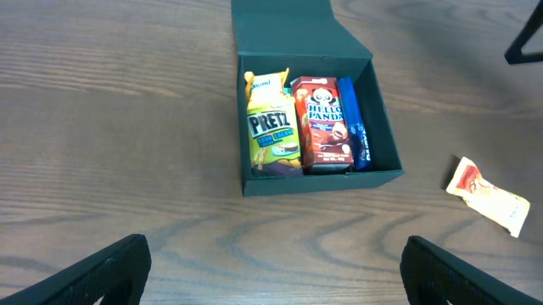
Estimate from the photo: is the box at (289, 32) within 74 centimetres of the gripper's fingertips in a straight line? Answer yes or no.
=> Yes
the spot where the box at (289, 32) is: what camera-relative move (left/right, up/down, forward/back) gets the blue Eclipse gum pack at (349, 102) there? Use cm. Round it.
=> Left 9 centimetres, then up 12 centimetres, then forward 4 centimetres
